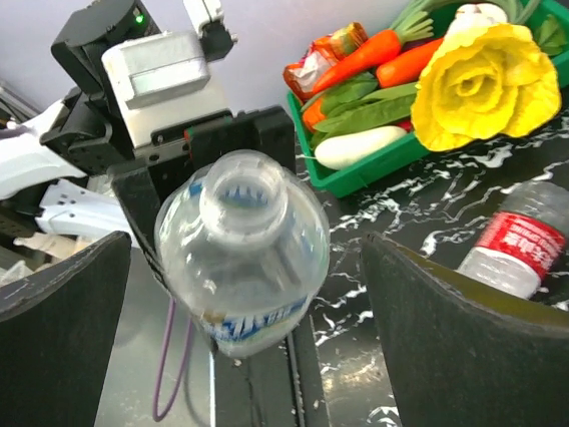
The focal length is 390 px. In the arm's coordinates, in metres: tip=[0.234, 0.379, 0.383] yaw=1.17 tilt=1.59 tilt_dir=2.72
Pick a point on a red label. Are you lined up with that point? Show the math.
Red label: pixel (516, 236)
Where the gripper would land if lowered vertically: (247, 241)
Gap right in the image ~ 0.115 m
Gap up in the image ~ 0.132 m
Image right, in the arm's axes = (cos(yaw), sin(yaw)) = (cos(1.17), sin(1.17)) = (0.390, 0.921)
Image up, in the arm's axes = (-sin(yaw), cos(yaw)) = (-0.921, 0.390)
Move = gap right * image right + gap up * image up = 0.115 * (0.390, 0.921) + 0.132 * (-0.921, 0.390) = (-0.077, 0.157) m
Goal = tip + move = (0.234, 0.379) + (-0.077, 0.157) = (0.157, 0.536) m
Distance to move = sqrt((-0.077)**2 + 0.157**2) = 0.175 m
Lined up (within 0.02 m)? 0.175 >= 0.02, so no
